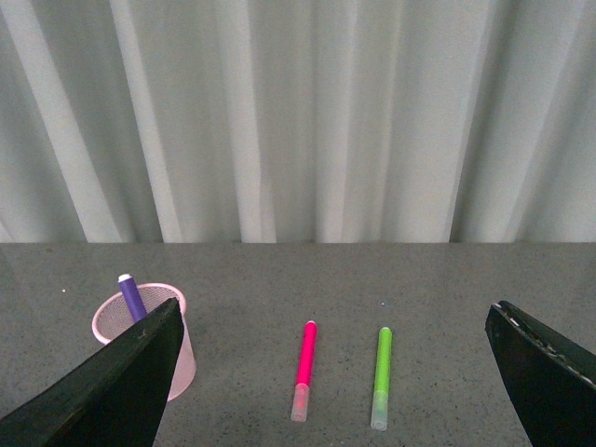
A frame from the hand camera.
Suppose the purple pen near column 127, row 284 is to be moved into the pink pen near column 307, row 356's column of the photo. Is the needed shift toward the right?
yes
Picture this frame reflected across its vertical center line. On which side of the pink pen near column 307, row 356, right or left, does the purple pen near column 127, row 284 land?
right
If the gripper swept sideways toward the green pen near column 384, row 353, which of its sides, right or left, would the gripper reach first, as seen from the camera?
left
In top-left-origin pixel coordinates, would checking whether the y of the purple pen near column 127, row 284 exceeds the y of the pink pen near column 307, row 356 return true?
no
